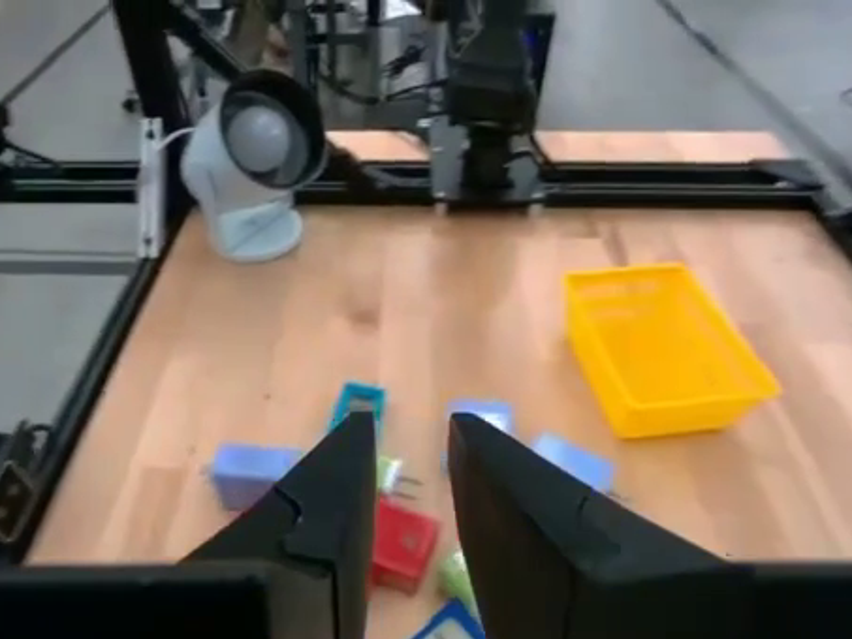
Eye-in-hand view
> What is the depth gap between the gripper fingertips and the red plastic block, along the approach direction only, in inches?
8.9 inches forward.
